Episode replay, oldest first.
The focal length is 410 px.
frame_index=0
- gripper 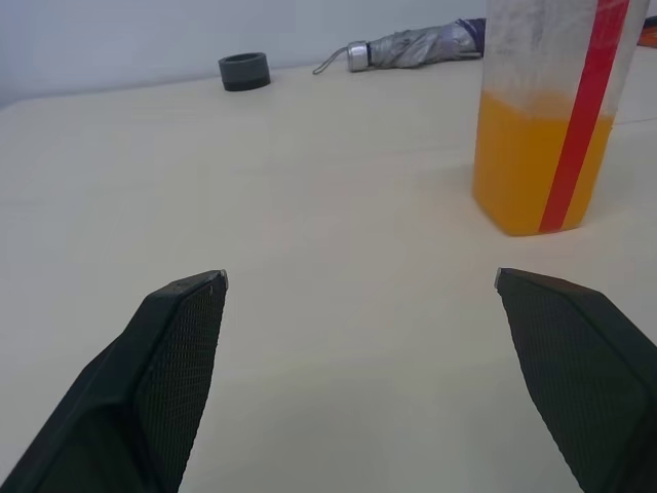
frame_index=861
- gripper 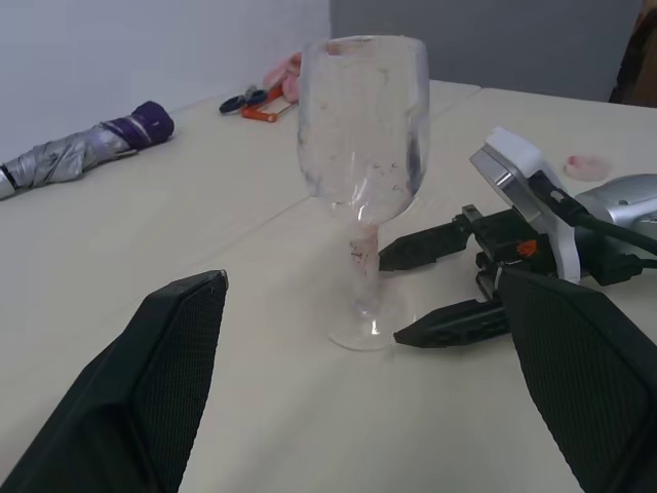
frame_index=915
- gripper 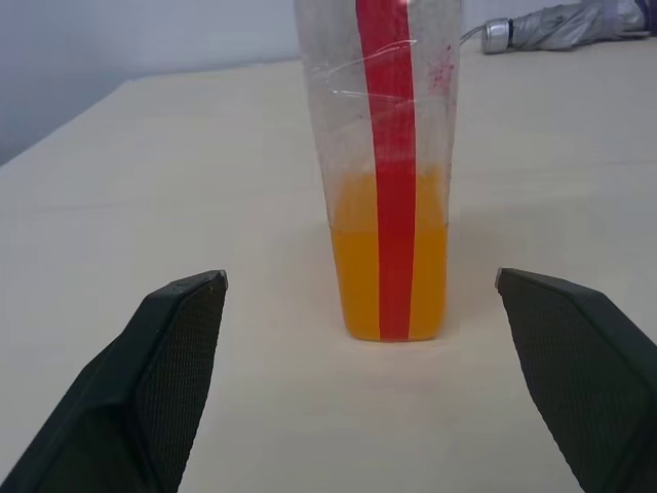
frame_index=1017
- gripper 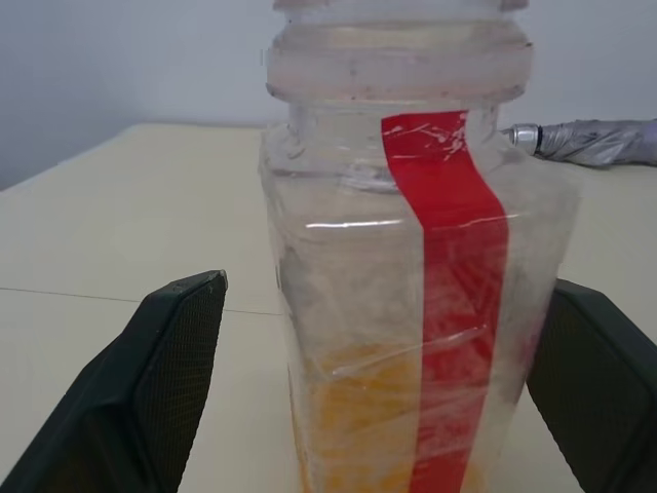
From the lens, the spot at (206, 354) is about 8.5 cm away.
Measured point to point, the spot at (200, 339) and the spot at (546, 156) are 46.3 cm apart.
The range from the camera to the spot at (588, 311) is 7.2 cm.
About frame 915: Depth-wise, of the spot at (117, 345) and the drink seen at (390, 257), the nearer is the spot at (117, 345).
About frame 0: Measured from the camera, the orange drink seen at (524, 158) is 18.6 cm away.
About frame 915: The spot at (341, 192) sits 14.4 cm from the camera.
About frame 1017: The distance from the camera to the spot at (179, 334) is 7.1 cm.
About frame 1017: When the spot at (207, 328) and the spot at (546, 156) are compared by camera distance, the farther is the spot at (546, 156).
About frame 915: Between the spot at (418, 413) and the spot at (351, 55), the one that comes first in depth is the spot at (351, 55).
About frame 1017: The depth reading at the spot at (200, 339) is 8.1 cm.
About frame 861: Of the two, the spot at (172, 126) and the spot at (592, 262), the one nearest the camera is the spot at (592, 262).
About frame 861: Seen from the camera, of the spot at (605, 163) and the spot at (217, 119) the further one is the spot at (217, 119).
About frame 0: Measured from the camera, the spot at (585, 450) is 6.9 cm away.
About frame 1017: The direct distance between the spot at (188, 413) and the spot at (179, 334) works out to 1.5 cm.
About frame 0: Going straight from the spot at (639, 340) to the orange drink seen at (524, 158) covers 14.0 cm.
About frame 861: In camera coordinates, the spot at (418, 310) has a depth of 28.6 cm.
